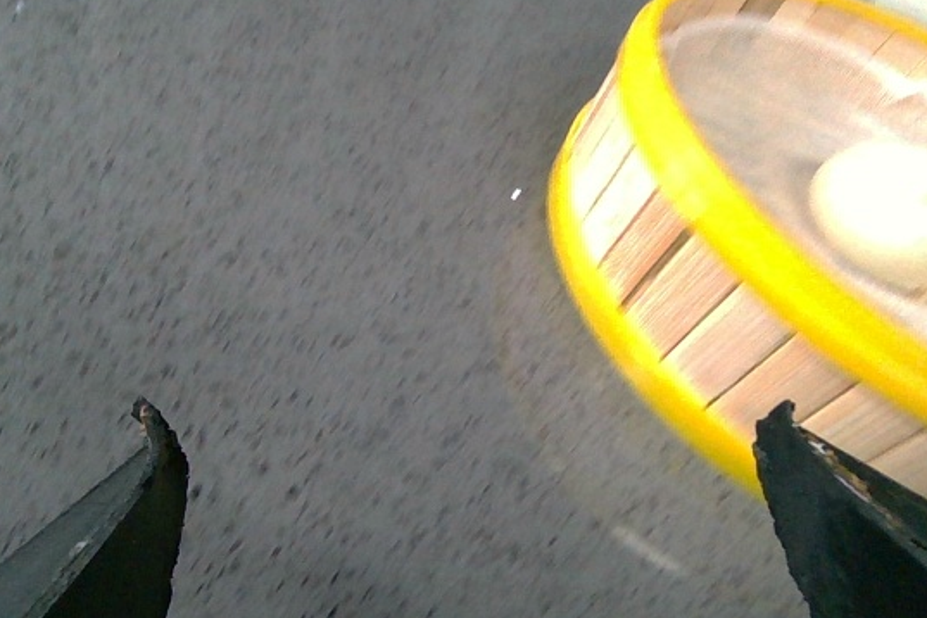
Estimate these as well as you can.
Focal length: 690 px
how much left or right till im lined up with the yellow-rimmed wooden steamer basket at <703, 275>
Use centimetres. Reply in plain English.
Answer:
To line the gripper up with the yellow-rimmed wooden steamer basket at <703, 275>, it needs to move 7.0 centimetres right.
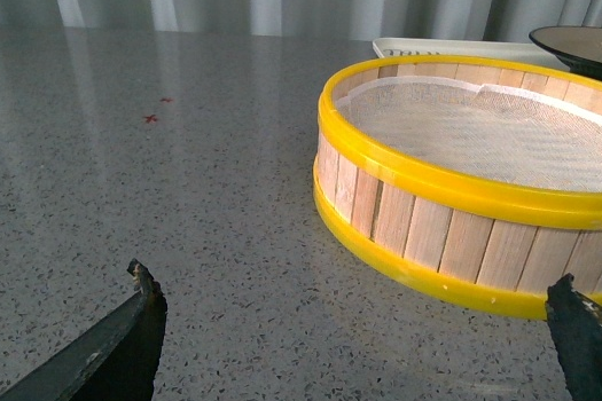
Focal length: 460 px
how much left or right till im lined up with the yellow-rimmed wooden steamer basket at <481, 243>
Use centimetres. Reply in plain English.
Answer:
To line the gripper up with the yellow-rimmed wooden steamer basket at <481, 243>, it needs to move 6.5 centimetres right.
